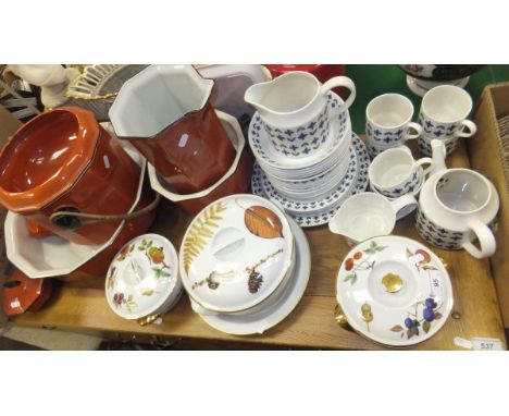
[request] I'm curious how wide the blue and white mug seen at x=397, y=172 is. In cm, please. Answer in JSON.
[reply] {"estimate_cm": 11}
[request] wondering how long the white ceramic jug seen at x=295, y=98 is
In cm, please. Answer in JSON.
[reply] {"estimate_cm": 16}
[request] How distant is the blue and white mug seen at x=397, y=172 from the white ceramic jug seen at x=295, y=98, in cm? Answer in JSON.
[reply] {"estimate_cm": 21}
